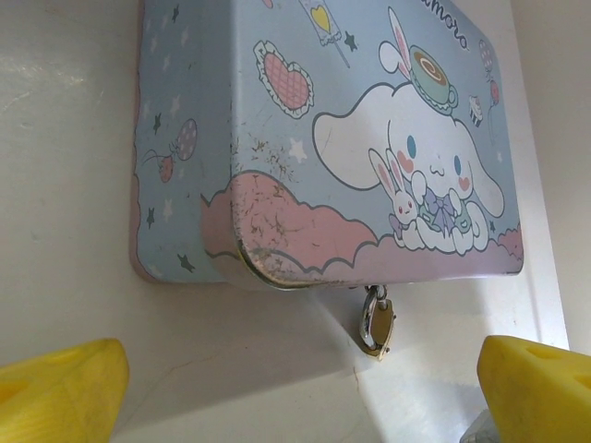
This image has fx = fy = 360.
The brass padlock at column 376, row 323 lies at roughly 188 millimeters from the camera.
In this photo, of point column 462, row 232 and the pale blue cartoon tin at column 277, row 137, the more distant one is point column 462, row 232.
In this image, the depth of point column 173, row 104 is roughly 107 millimeters.
Between point column 67, row 234 and point column 259, row 411, the greater distance from the camera belongs to point column 259, row 411.
Measured in 3D, the distance from the brass padlock at column 376, row 323 to point column 173, row 104 is 143 millimeters.
